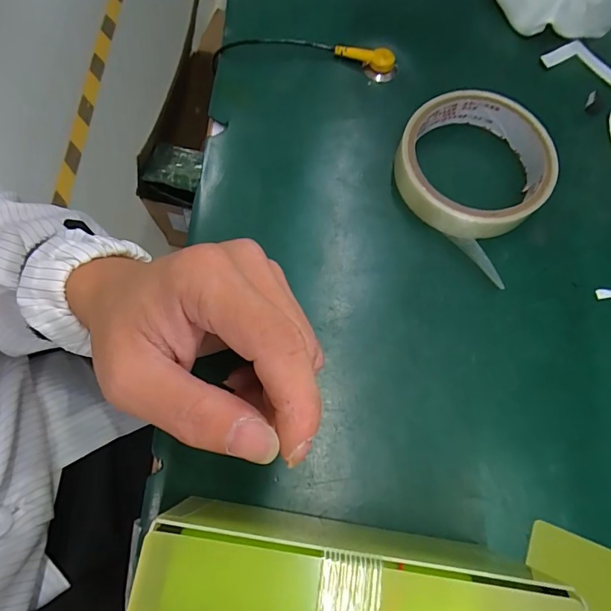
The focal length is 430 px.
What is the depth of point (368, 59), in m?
0.28
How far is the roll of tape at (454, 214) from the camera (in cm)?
26.1
